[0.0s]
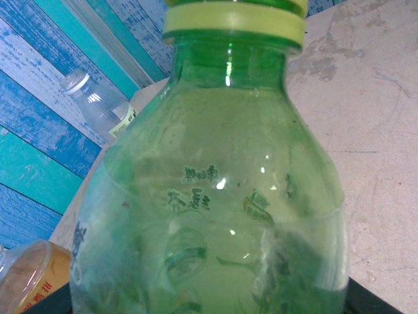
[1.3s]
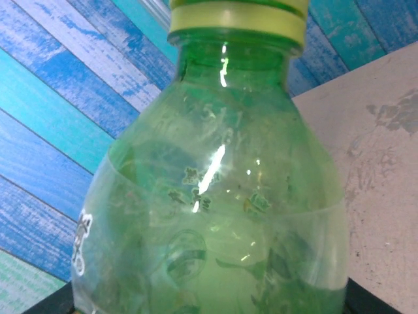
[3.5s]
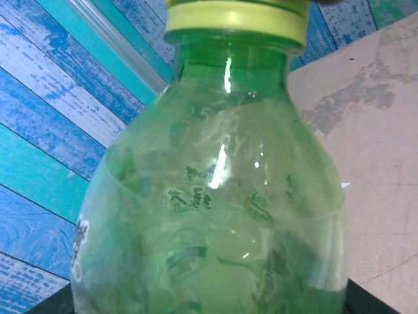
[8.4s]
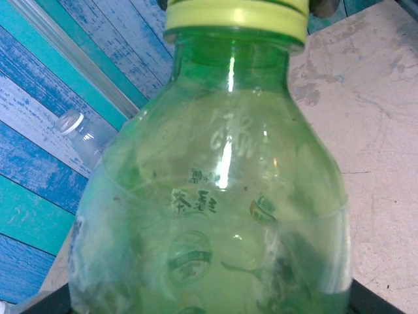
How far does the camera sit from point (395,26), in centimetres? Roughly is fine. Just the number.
40
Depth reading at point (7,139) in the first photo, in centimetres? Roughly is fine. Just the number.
50
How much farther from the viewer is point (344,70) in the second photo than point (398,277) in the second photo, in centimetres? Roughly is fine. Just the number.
38
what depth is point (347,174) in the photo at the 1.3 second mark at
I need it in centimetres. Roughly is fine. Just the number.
38
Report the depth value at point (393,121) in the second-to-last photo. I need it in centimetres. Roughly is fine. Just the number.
34
